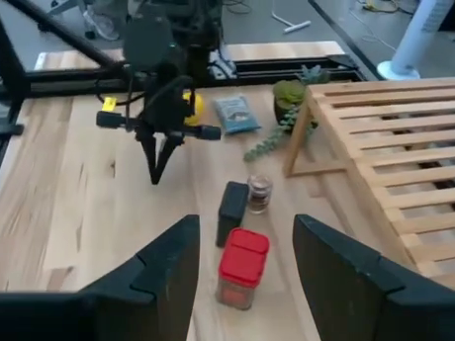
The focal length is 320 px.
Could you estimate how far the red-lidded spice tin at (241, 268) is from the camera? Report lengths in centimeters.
approx. 34.4 centimeters
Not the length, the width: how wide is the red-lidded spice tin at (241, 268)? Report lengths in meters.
approx. 0.044 meters
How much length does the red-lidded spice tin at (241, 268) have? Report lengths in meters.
approx. 0.097 meters
